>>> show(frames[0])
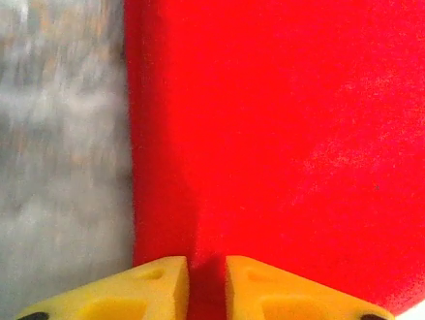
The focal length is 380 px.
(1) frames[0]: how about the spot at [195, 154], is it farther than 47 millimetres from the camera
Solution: yes
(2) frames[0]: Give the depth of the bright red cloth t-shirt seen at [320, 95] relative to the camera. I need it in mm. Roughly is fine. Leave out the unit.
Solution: 110
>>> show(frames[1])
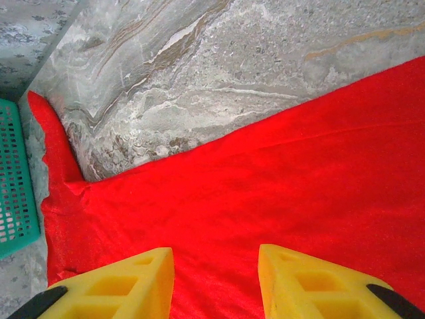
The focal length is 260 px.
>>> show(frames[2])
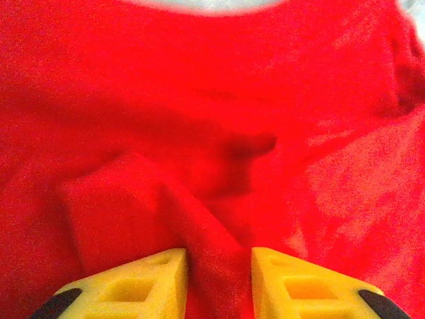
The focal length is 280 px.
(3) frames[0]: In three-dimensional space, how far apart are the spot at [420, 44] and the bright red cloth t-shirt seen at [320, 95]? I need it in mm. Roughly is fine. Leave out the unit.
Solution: 50
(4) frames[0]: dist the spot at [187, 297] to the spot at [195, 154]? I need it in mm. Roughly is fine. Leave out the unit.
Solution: 34
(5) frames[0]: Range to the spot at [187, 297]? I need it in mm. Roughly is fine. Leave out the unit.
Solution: 93
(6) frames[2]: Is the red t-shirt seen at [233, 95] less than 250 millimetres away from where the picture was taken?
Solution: yes
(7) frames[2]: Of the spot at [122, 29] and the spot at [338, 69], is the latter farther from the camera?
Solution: yes
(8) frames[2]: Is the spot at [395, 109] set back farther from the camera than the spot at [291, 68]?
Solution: yes
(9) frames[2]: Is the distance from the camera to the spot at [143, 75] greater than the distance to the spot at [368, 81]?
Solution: no
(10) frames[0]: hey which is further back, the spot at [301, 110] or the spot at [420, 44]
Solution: spot at [420, 44]
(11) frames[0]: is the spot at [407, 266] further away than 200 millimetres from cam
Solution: no
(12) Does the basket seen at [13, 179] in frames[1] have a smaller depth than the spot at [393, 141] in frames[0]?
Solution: no
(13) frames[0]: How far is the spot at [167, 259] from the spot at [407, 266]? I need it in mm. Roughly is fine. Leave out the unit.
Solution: 97
